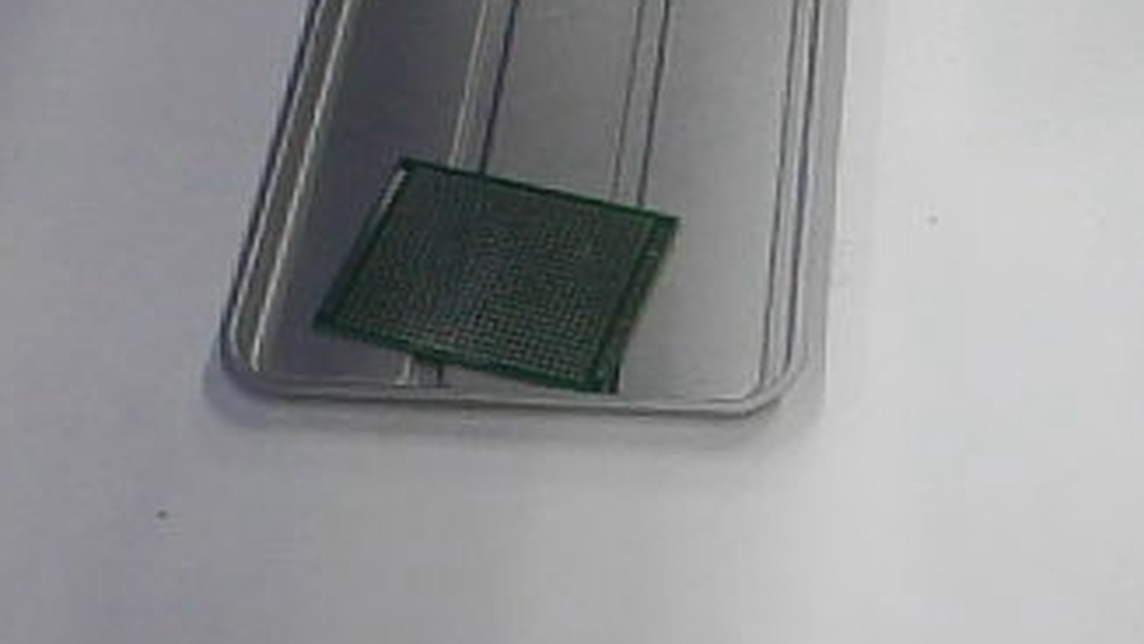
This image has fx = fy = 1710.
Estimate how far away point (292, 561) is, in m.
0.407
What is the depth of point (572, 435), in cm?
42.1
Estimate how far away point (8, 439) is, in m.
0.429
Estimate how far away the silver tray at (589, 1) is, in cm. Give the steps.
True size ~ 14.8 cm
Edge pixels: (291, 93), (830, 116)
Size in the image = sqrt((830 - 291)**2 + (116 - 93)**2) = 539 px
Distance from the camera = focal length * true size / size in the image = 1710 * 14.8 / 539 = 47.0 cm
